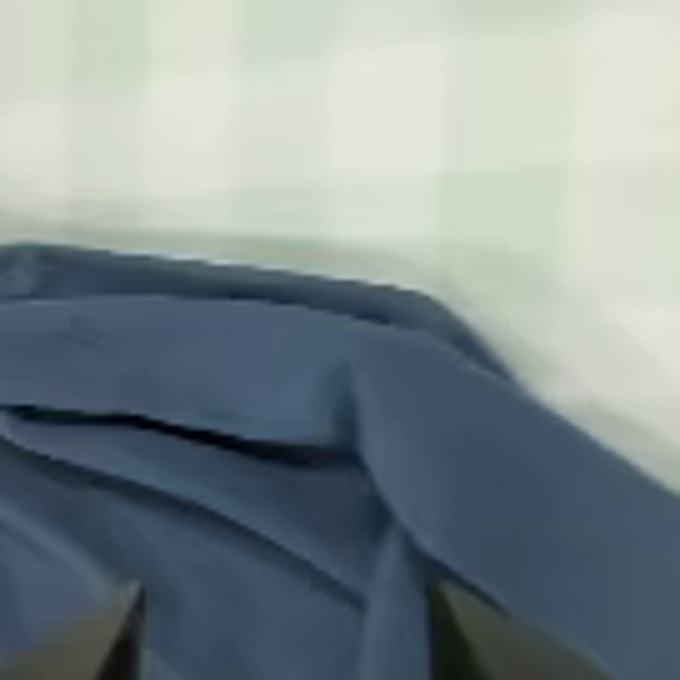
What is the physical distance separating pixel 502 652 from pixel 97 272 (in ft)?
0.913

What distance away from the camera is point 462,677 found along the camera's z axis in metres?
0.171

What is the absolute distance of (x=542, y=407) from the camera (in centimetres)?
31.8

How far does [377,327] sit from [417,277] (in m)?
0.025

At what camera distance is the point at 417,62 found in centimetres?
35.6

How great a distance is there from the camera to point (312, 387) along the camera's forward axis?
1.123 ft

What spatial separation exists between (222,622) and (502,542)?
0.102 metres

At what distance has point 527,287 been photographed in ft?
1.109

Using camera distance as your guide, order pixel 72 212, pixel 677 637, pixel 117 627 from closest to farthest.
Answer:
pixel 117 627 → pixel 677 637 → pixel 72 212

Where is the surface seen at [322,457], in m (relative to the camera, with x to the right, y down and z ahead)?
(-0.005, 0.037, 0.358)

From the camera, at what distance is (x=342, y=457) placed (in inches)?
13.99

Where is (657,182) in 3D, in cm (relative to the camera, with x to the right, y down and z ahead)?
(8.6, -4.2, 31.8)

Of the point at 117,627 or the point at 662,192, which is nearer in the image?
the point at 117,627

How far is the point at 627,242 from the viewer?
0.322 meters

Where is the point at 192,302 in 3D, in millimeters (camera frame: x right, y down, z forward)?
(-48, -12, 375)

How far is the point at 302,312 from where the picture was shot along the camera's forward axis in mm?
350

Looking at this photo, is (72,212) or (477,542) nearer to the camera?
(477,542)

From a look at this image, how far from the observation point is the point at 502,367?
1.122 ft

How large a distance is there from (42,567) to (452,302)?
6.78 inches

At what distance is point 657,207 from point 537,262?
3.7 cm

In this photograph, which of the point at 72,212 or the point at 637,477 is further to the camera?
the point at 72,212

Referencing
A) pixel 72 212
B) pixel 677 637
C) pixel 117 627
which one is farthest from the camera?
pixel 72 212

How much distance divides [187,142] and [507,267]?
0.425ft
